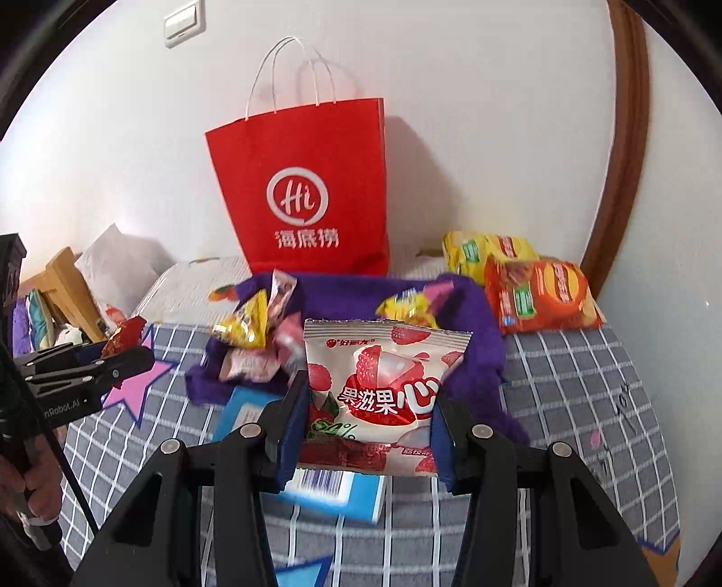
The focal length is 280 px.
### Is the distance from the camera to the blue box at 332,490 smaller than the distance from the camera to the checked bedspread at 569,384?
Yes

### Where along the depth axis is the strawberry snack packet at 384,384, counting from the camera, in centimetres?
It's about 9.9 centimetres away.

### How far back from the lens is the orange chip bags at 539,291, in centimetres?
Approximately 32.9 centimetres.

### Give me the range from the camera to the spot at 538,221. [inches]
The spot at 538,221 sits about 18.0 inches away.

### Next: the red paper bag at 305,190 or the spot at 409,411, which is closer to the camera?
The spot at 409,411, I think.

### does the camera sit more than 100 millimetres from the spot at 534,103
Yes

